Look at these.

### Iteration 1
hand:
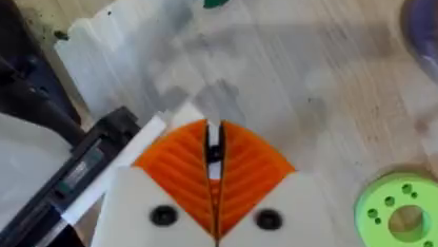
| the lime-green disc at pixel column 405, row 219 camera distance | 38.4cm. |
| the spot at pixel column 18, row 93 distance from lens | 19.8cm. |

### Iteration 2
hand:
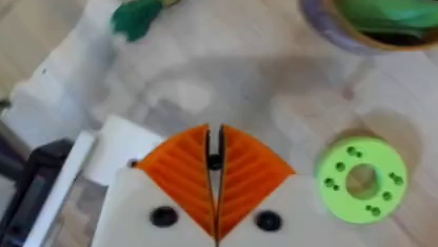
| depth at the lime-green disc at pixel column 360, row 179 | 41.2cm. |
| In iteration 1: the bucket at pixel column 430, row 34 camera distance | 28.0cm. |
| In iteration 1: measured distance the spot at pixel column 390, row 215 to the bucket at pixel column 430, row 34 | 18.6cm. |
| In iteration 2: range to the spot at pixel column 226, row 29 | 38.7cm. |
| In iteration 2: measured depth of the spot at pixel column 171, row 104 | 39.6cm. |
